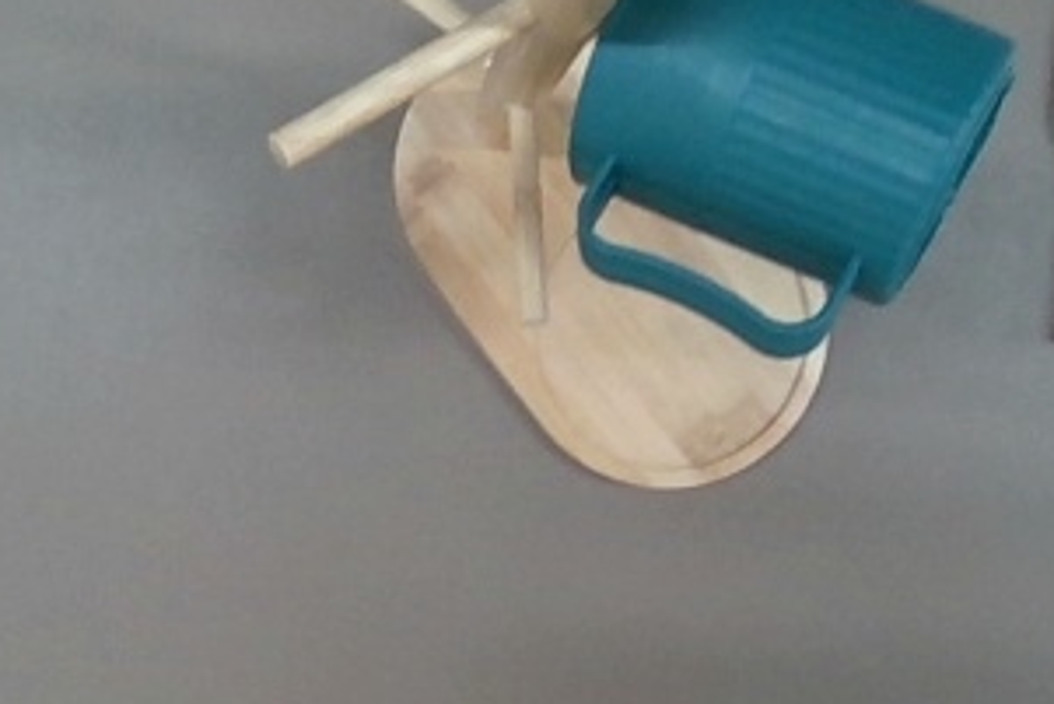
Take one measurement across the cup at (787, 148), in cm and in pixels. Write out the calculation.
Real size ≈ 10.1 cm
Edges: (592, 57), (941, 221)
Size in pixels = √((941 − 592)² + (221 − 57)²) = 386 px
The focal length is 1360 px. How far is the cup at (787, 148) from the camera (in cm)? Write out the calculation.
Depth = focal length × real size / size in pixels = 1360 × 10.1 / 386 = 35.6 cm
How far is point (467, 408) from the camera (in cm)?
60.3
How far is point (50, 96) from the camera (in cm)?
58.2
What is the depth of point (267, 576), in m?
0.610
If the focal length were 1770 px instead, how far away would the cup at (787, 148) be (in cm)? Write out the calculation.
Depth = focal length × real size / size in pixels = 1770 × 10.1 / 386 = 46.3 cm
